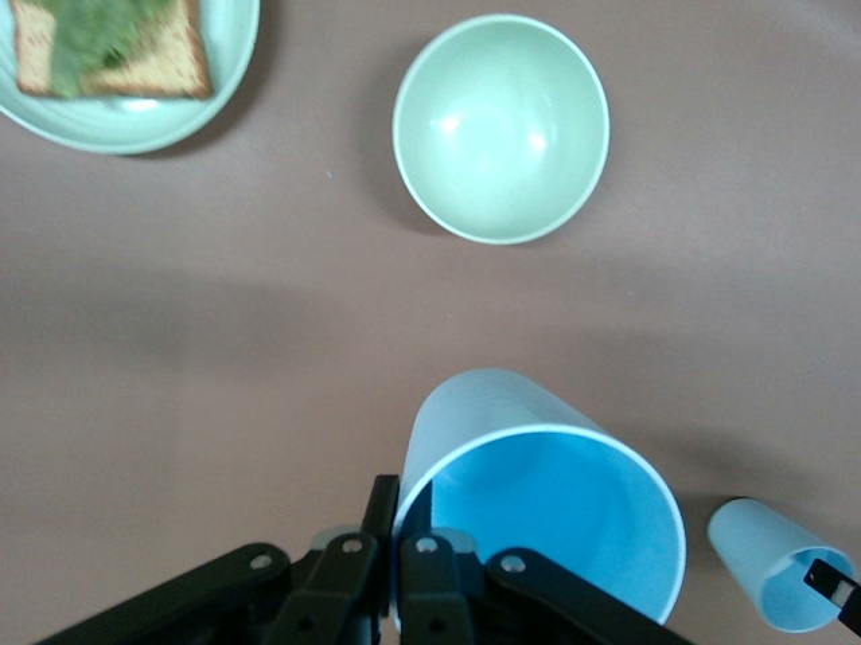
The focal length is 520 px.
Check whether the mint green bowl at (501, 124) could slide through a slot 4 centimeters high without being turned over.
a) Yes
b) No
b
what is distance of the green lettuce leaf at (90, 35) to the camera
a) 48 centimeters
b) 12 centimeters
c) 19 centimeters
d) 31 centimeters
d
